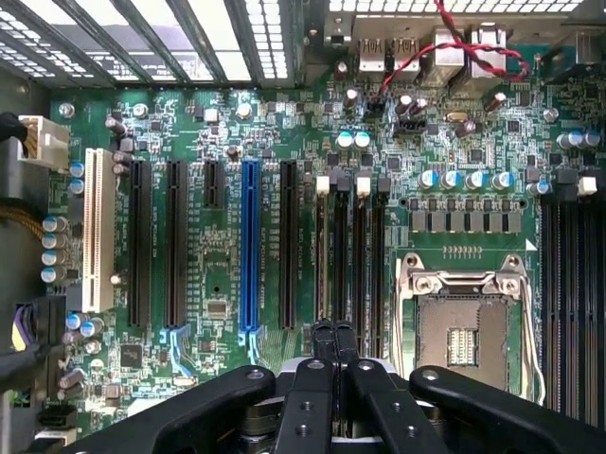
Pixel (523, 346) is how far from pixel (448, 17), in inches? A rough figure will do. 7
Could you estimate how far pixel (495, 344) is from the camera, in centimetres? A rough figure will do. 20
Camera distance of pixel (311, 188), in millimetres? 206
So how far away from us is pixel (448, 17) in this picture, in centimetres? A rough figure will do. 17
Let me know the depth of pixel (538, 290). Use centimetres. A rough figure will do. 20
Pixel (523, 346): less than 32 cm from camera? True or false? True
